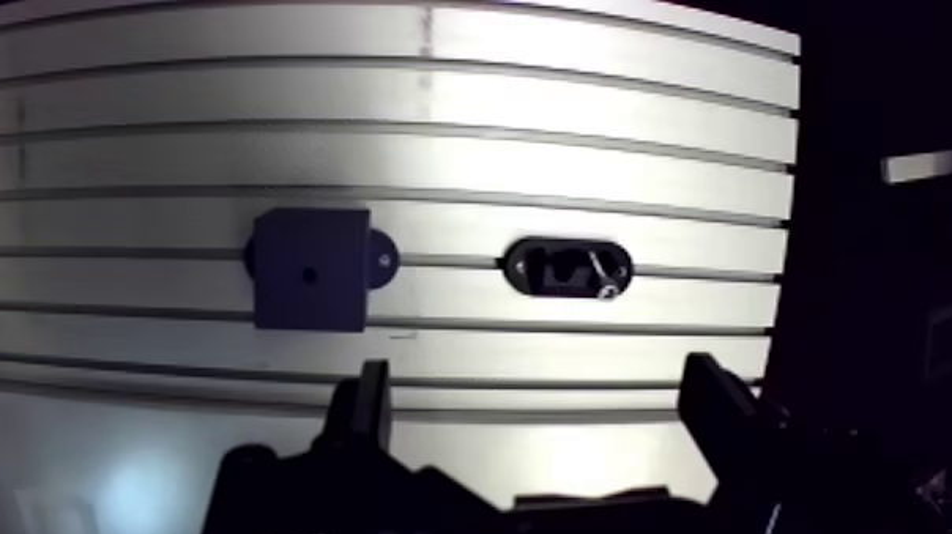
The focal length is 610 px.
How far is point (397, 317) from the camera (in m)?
0.474
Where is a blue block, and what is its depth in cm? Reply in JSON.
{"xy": [281, 296], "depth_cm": 39.3}
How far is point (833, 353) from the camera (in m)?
1.560
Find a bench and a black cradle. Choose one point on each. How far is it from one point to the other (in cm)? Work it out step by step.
Bench: at (163, 148), depth ≈ 42.9 cm
Black cradle: at (544, 265), depth ≈ 44.7 cm
Offset in the image plane ≈ 30.8 cm
Depth offset = 44.7 - 42.9 = 1.8 cm
Total distance = √(offset in the image plane² + depth offset²) = √(30.8² + 1.8²) = 30.9 cm
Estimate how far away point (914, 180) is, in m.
1.423
